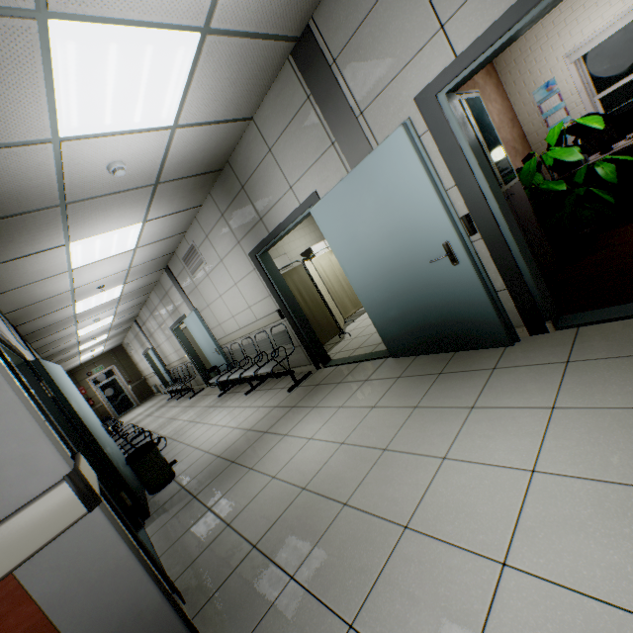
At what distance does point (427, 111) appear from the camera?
8.07ft

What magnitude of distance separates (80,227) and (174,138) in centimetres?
172

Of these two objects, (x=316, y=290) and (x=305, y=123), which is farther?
(x=316, y=290)

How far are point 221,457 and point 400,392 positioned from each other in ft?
7.98

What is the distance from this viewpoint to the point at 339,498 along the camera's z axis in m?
2.14

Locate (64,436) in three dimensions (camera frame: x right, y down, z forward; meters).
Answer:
(-1.48, 0.71, 1.87)

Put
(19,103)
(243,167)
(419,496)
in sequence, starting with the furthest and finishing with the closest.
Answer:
(243,167), (19,103), (419,496)

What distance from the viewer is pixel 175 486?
3900 mm

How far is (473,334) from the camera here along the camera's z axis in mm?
2900

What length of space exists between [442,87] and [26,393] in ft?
11.3

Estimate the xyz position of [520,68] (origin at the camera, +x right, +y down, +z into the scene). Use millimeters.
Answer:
(3642, -4419, 5645)

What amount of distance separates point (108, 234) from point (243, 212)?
1.89m

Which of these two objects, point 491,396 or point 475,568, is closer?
point 475,568

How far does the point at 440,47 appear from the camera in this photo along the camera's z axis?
2244 millimetres

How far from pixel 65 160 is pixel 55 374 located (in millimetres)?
2278

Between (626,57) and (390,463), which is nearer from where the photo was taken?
(390,463)

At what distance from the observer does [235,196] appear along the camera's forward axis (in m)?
4.57

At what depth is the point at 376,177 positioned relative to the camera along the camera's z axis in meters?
2.82

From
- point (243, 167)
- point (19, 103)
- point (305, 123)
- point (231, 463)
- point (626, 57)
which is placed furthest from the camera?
point (626, 57)

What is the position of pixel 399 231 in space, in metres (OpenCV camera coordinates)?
(0.76, -0.78, 2.93)

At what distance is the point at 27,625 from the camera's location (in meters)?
1.18

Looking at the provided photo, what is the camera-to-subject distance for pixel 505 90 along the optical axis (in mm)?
5910

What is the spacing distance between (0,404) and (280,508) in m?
1.86
